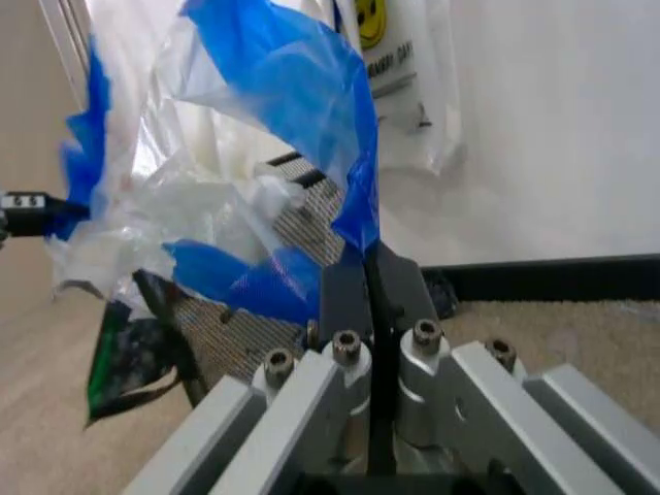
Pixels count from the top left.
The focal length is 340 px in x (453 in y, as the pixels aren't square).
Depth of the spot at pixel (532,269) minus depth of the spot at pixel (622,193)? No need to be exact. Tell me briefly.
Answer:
Close to 0.08 metres.
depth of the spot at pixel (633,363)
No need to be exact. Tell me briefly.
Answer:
0.38 metres or so.
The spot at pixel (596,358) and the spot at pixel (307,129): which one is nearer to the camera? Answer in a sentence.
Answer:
The spot at pixel (307,129) is nearer.
